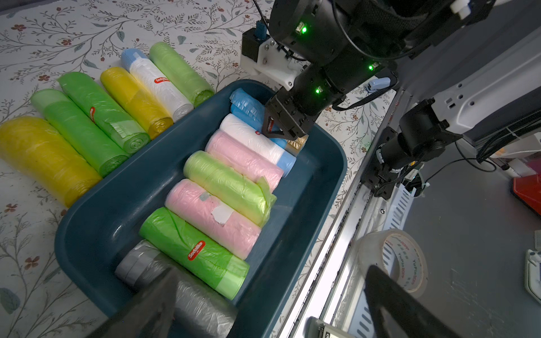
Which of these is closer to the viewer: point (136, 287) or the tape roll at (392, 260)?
The closer one is point (136, 287).
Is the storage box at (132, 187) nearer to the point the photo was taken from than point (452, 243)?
Yes.
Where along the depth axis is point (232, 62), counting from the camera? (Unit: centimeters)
45.6 centimeters from the camera.
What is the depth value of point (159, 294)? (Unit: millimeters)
Point (159, 294) sits about 80 millimeters away.
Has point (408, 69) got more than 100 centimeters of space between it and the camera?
No.
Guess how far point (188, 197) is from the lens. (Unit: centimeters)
It's roughly 25.2 centimeters from the lens.
